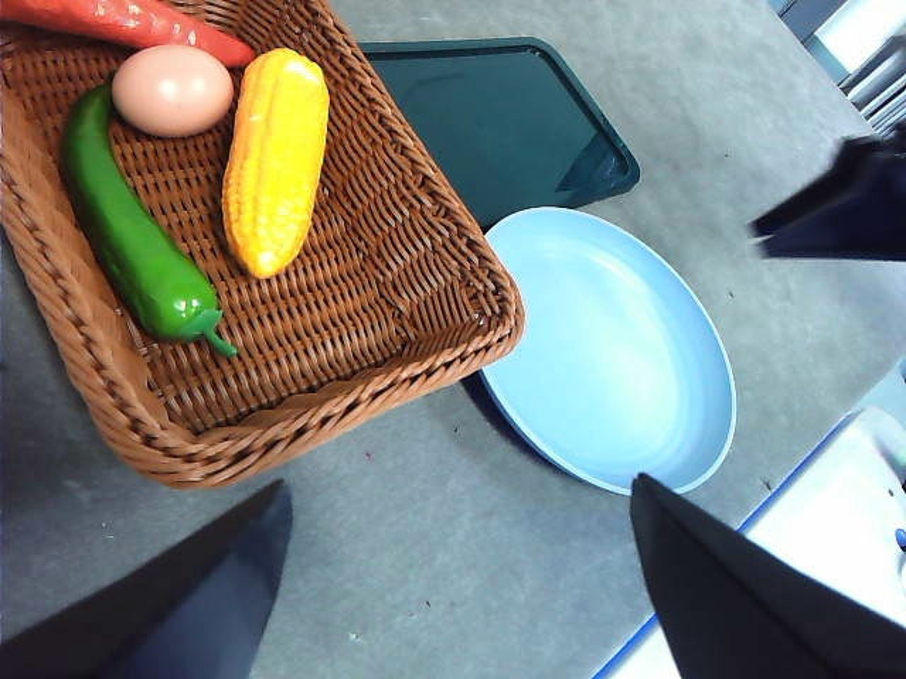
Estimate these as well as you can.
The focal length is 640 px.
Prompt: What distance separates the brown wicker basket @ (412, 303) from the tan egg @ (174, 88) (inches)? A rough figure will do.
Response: approximately 6 in

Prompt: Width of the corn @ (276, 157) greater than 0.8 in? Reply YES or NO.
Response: YES

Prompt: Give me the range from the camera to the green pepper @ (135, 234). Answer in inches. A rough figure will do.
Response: approximately 11 in

